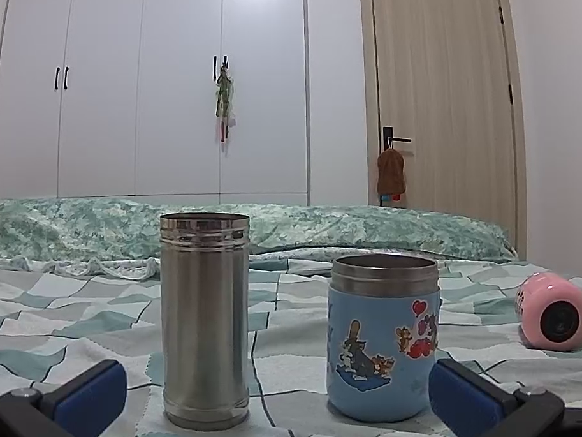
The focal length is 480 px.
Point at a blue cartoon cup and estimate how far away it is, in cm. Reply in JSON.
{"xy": [382, 339], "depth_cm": 31.0}
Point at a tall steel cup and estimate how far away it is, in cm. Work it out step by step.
Pixel: (206, 321)
Edges: (160, 321), (247, 321)
Size in pixels = 247 - 160 = 87 px
Physical size: about 5.9 cm
Depth = focal length * physical size / size in pixels = 480 * 5.9 / 87 = 32.6 cm
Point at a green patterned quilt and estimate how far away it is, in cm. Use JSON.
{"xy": [111, 231], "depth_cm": 123.0}
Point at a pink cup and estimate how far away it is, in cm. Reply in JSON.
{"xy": [556, 313], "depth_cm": 44.5}
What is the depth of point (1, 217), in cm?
121.0
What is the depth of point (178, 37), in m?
2.283
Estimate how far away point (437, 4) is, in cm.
234.2
